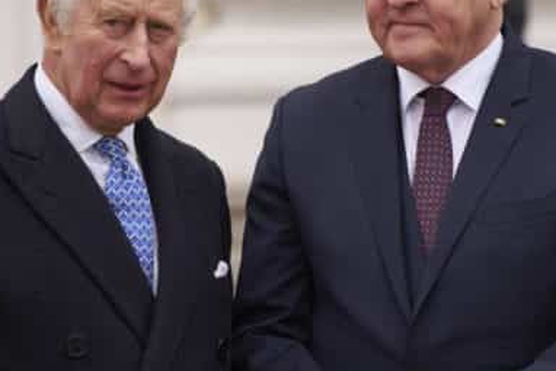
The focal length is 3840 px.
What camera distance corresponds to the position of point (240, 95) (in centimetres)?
967

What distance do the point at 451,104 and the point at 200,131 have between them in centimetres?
445

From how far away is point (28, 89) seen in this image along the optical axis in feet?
16.1

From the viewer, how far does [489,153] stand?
5129 millimetres

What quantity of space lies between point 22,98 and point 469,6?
63 cm

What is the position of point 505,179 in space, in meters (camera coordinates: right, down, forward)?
(0.30, -0.01, 5.10)

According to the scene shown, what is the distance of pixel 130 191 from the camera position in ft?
16.1

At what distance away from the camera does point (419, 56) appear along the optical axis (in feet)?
16.7

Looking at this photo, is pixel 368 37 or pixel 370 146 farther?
pixel 368 37

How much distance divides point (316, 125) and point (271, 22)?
4618 millimetres

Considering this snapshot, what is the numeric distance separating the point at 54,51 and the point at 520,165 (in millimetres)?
697

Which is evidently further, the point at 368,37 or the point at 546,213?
the point at 368,37

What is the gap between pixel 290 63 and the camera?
9735 mm

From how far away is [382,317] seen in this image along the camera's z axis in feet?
16.7

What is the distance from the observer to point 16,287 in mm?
4650

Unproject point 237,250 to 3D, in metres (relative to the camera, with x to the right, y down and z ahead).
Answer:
(-0.09, 0.15, 8.52)

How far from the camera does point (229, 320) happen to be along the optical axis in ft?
16.8

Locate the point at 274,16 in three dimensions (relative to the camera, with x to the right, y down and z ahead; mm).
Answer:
(-9, -438, 9962)

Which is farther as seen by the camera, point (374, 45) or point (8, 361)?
point (374, 45)

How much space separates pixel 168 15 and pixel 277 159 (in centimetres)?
65

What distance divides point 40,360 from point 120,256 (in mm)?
195
